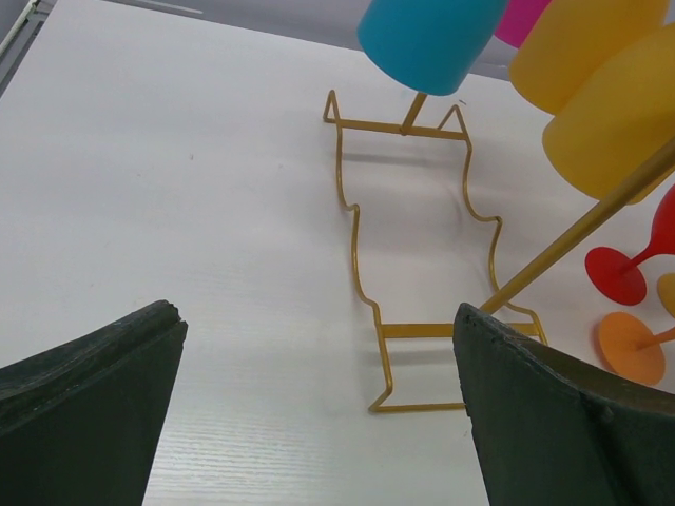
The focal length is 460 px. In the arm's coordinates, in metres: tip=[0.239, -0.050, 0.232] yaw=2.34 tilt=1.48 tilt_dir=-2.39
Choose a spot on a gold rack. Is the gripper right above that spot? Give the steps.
Gold rack: pixel (390, 331)
Spot straight below the gripper: (259, 447)
Gap right in the image ~ 0.091 m
Gap up in the image ~ 0.081 m
Image right, in the arm's axes = (cos(yaw), sin(yaw)) = (cos(2.34), sin(2.34)) = (-0.696, 0.718)
Image up, in the arm's axes = (-sin(yaw), cos(yaw)) = (-0.718, -0.696)
Move = gap right * image right + gap up * image up = 0.091 * (-0.696, 0.718) + 0.081 * (-0.718, -0.696) = (-0.121, 0.009) m
Target = tip + move = (0.239, -0.050) + (-0.121, 0.009) = (0.118, -0.041) m
Distance to move = sqrt((-0.121)**2 + 0.009**2) = 0.121 m
Lined up (within 0.02 m)? 0.121 >= 0.02, so no
